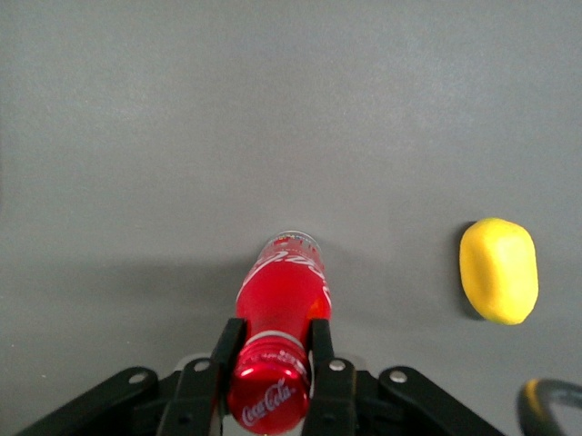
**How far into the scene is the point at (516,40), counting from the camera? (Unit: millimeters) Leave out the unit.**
275

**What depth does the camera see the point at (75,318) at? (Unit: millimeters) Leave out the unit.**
303

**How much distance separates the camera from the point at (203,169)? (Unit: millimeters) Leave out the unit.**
288

